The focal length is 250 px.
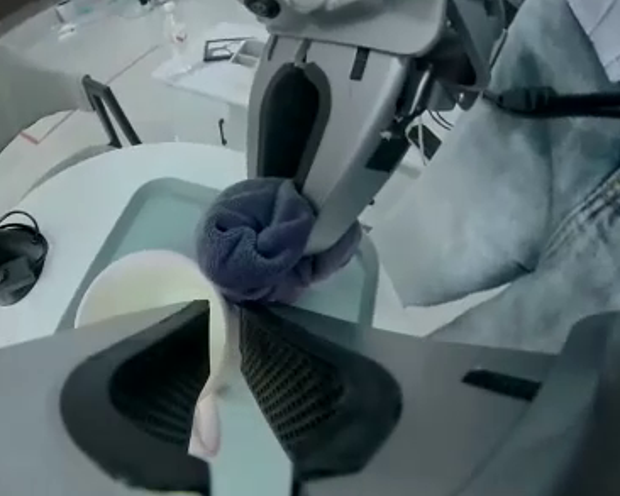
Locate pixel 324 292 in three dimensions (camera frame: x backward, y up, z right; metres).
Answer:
(-0.224, -0.036, 0.012)

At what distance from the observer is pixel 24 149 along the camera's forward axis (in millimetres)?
795

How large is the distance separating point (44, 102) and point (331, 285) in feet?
2.316

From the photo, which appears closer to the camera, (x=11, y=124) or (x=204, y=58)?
(x=11, y=124)

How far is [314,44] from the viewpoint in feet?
0.325

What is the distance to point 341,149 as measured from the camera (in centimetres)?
10.6

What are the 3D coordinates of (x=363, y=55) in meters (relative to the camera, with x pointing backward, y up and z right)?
(-0.090, 0.077, 0.028)

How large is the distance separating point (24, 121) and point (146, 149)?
51.1 centimetres

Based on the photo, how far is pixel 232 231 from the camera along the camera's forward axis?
4.23 inches

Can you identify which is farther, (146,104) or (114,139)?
(146,104)

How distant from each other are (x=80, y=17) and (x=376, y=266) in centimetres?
401.3

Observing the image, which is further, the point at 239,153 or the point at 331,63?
the point at 239,153

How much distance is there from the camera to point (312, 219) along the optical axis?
119 mm

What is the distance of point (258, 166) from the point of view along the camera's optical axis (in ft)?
0.449

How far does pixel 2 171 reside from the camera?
719 millimetres

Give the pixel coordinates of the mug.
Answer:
[131,295]

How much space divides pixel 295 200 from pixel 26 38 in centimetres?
428.1

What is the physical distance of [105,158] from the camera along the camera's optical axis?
8.99 inches
